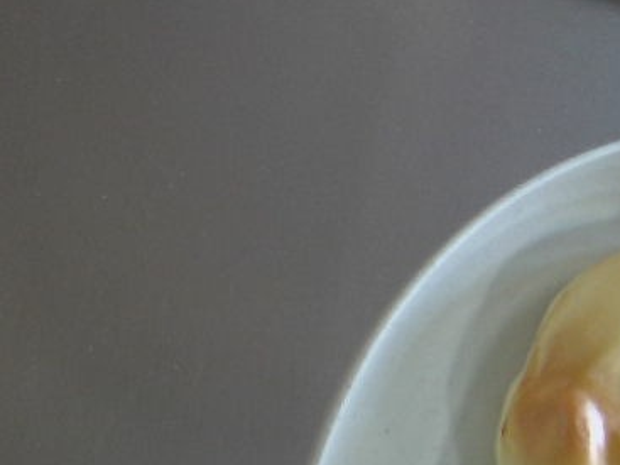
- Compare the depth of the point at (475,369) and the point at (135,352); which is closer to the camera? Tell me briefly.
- Should be the point at (475,369).
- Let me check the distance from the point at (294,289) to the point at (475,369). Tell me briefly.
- My estimate is 153 mm.
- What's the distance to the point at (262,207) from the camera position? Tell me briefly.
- Its depth is about 327 mm.
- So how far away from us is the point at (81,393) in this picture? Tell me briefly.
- It's roughly 301 mm from the lens.
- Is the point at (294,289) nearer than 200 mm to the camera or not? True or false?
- False
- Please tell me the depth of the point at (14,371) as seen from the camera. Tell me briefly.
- It's about 293 mm away.
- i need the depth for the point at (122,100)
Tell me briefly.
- It's about 308 mm away.
